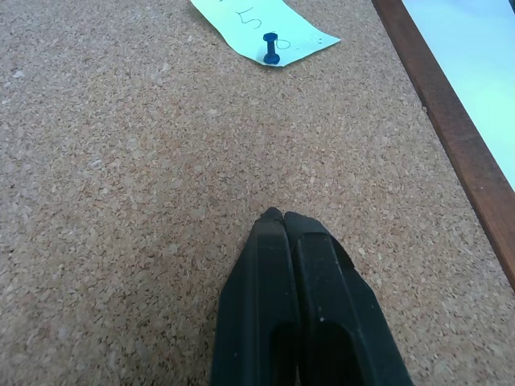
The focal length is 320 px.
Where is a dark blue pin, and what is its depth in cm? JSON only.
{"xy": [272, 48], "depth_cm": 14.4}
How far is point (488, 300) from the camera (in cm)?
9.7
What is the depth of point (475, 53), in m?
0.17
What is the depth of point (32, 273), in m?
0.09
